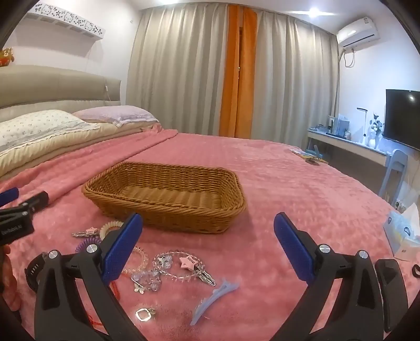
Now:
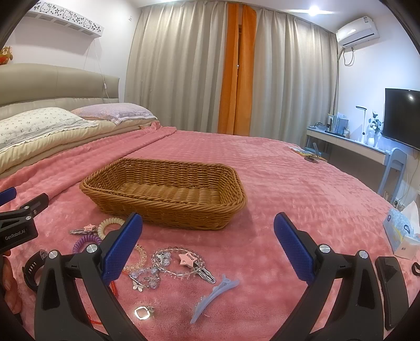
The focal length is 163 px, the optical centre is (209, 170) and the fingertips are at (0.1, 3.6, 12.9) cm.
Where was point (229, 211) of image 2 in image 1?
[230, 215]
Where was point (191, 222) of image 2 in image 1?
[192, 225]
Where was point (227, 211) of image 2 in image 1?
[228, 215]
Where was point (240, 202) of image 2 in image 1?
[240, 206]
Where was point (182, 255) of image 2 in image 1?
[183, 258]
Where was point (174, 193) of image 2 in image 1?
[175, 197]
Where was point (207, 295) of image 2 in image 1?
[207, 298]
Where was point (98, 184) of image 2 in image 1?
[100, 187]
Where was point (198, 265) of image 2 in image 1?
[199, 269]
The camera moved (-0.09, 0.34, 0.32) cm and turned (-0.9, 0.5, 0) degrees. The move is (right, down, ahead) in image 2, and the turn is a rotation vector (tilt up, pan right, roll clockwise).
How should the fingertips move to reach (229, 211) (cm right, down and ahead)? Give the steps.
Match in image 1: (230, 215)
Lens distortion: small
With the camera's turn undone = (230, 215) rotated by (0.9, -0.5, 0) degrees = (228, 212)
Shift in x = 228 - 229 = -1 px, too small to triangulate
Estimated depth ≈ 20.8 cm
Right of the camera = (x - centre x) * depth / focal length = (229 - 209) * 20.8 / 163 = 2.6 cm
Down from the camera = (y - centre y) * depth / focal length = (211 - 170) * 20.8 / 163 = 5.2 cm
From the fingertips = (right, down, depth) - fingertips = (2.6, 5.2, 20.8) - (0.1, 3.6, 12.9) = (2.5, 1.6, 7.9) cm
Would closing now pinch that exact spot? no
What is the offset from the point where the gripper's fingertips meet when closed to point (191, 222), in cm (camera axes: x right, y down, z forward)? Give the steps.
Match in image 1: (192, 225)
Lens distortion: small
With the camera's turn undone = (192, 225) rotated by (0.9, -0.5, 0) degrees = (191, 222)
Shift in x = 191 - 191 = 0 px, too small to triangulate
Estimated depth ≈ 23.4 cm
Right of the camera ≈ -2.7 cm
Down from the camera ≈ 7.7 cm
From the fingertips = (right, down, depth) - fingertips = (-2.7, 7.7, 23.4) - (0.1, 3.6, 12.9) = (-2.8, 4.1, 10.5) cm
Would closing now pinch that exact spot? no
